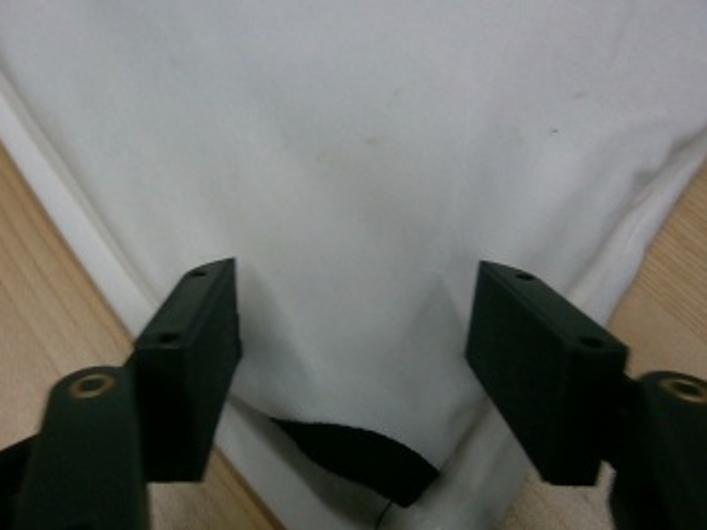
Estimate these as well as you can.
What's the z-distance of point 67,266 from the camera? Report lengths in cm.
11.3

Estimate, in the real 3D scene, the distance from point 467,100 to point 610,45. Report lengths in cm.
4.4

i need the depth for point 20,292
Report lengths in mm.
109

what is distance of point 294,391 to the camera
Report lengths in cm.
10.4

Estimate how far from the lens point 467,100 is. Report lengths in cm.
13.9

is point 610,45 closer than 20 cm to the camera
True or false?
true

